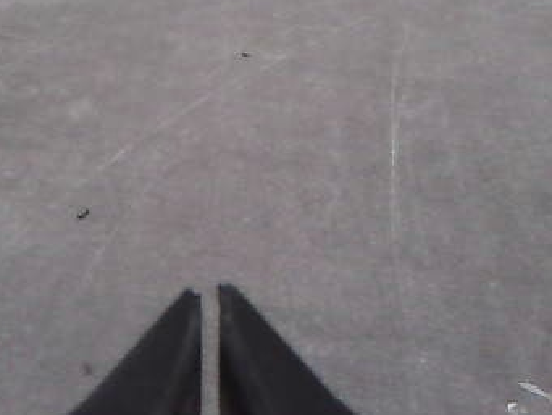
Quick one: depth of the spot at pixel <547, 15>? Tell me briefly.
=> The spot at pixel <547, 15> sits 57.5 centimeters from the camera.
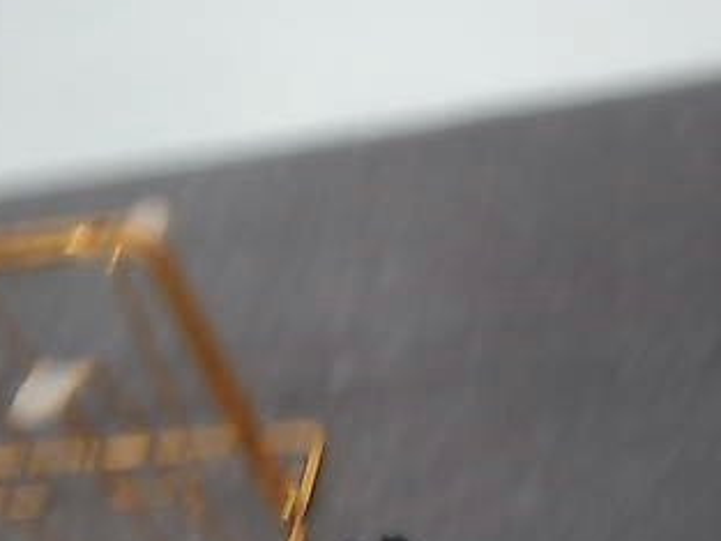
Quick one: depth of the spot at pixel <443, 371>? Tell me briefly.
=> The spot at pixel <443, 371> sits 51.9 centimeters from the camera.
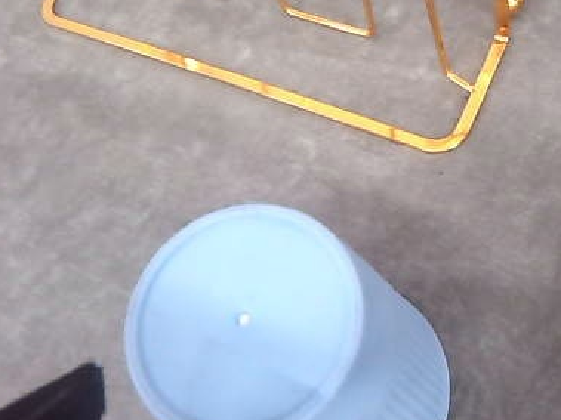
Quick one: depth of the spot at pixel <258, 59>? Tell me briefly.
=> The spot at pixel <258, 59> sits 31.5 centimeters from the camera.
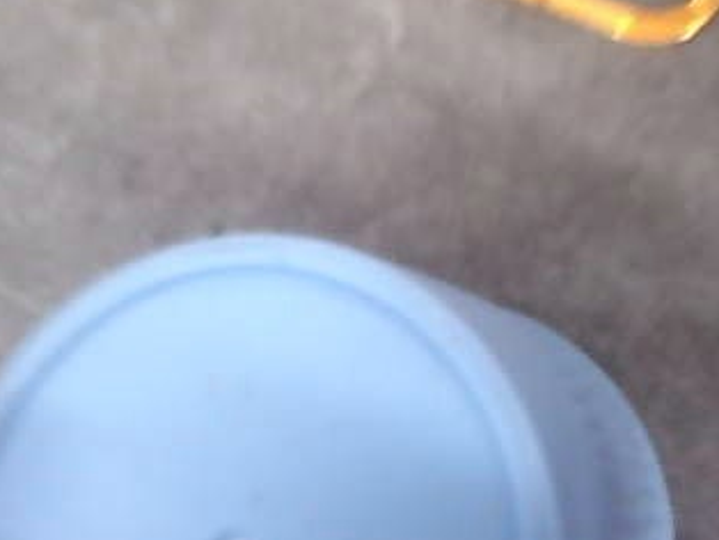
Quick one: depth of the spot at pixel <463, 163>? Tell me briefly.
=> The spot at pixel <463, 163> sits 20.7 centimeters from the camera.
